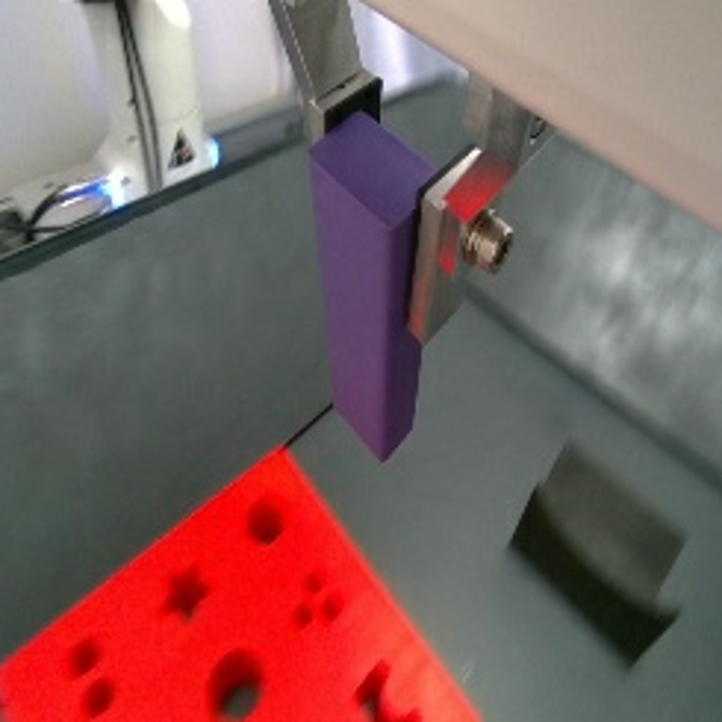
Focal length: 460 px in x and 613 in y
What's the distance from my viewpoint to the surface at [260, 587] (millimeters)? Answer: 347 mm.
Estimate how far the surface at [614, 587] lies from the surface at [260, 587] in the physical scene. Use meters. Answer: 0.279 m.
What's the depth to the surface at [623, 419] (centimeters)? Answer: 55.1 cm.
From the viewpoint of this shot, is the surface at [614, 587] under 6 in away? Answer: No.
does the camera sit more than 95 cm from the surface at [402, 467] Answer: No.
